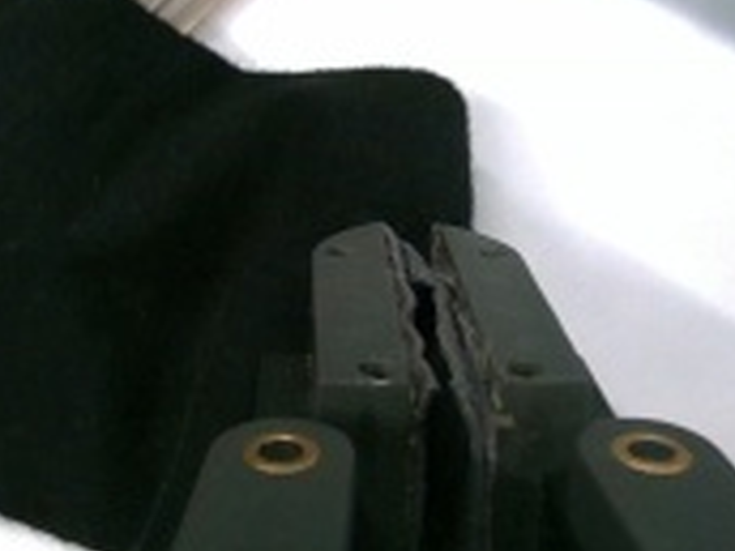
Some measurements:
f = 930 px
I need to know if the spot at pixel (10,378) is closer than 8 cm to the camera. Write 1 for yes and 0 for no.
0

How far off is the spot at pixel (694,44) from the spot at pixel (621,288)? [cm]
4.1 cm

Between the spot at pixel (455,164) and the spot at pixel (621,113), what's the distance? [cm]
3.4 cm

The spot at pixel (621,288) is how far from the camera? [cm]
12.5 cm

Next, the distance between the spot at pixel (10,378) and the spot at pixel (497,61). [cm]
8.4 cm

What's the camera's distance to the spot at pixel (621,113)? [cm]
13.6 cm

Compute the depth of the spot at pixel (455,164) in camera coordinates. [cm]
11.7 cm

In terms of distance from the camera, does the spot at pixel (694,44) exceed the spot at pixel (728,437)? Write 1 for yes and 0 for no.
1

